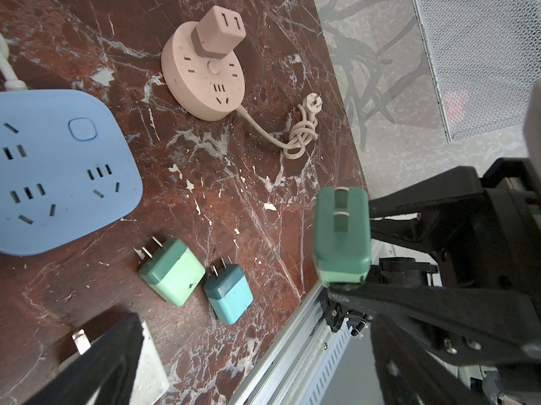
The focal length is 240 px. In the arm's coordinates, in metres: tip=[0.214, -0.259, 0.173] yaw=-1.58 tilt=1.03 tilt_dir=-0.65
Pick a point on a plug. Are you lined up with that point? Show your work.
Plug: pixel (172, 270)
Going straight down, the gripper lands at: (122, 298)
Gap right in the picture ≈ 0.029 m
Gap up in the picture ≈ 0.021 m
Picture right, in the arm's axes = (cos(yaw), sin(yaw)) = (cos(-1.58), sin(-1.58)) = (-0.009, -1.000)
Picture up, in the arm's axes = (-sin(yaw), cos(yaw)) = (1.000, -0.009)
Move = gap right × picture right + gap up × picture up = 0.029 × (-0.009, -1.000) + 0.021 × (1.000, -0.009) = (0.021, -0.029) m
Target = tip + move = (0.214, -0.259) + (0.021, -0.029) = (0.235, -0.288) m
Distance to move = √(0.021² + (-0.029)²) = 0.036 m
Lined up (within 0.02 m)? 0.036 ≥ 0.02, so no
